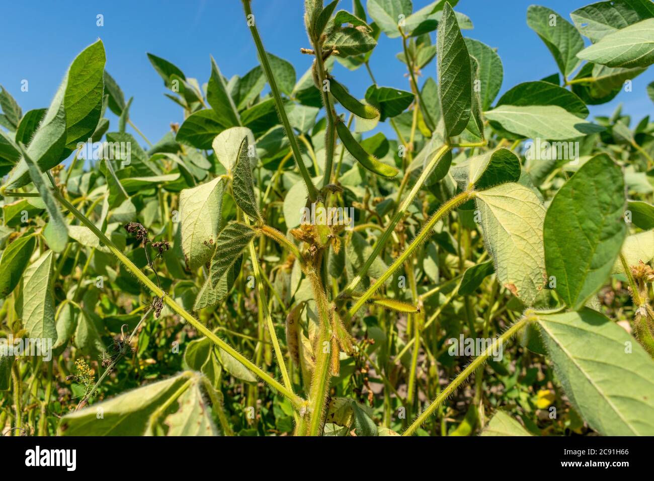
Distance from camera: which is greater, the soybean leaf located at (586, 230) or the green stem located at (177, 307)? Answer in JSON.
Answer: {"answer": "green stem"}
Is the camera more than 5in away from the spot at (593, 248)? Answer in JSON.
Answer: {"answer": true}
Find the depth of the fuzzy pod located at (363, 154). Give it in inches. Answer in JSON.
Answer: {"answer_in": 15}
